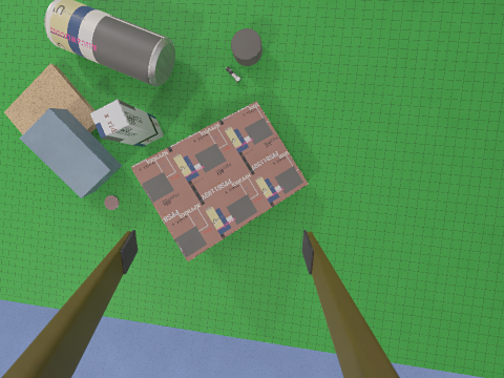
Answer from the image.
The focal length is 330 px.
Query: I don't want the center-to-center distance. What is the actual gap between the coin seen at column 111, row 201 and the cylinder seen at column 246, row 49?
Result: Approximately 215 millimeters.
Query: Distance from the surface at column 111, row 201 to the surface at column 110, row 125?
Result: Approximately 129 millimeters.
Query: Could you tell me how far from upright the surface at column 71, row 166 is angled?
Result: Approximately 78°.
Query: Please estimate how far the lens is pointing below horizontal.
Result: Approximately 85°.
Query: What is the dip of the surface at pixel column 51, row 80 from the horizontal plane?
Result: Approximately 0°.
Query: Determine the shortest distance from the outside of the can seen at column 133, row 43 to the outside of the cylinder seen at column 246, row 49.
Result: Approximately 62 millimeters.
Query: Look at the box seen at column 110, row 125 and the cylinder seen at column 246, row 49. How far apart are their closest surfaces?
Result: Approximately 114 millimeters.
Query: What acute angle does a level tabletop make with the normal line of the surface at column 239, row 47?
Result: Approximately 90°.
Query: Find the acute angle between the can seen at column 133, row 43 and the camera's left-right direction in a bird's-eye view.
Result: Approximately 23°.
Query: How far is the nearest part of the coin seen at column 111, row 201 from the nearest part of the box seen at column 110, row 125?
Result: Approximately 69 millimeters.
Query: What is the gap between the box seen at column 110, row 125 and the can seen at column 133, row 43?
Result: Approximately 30 millimeters.
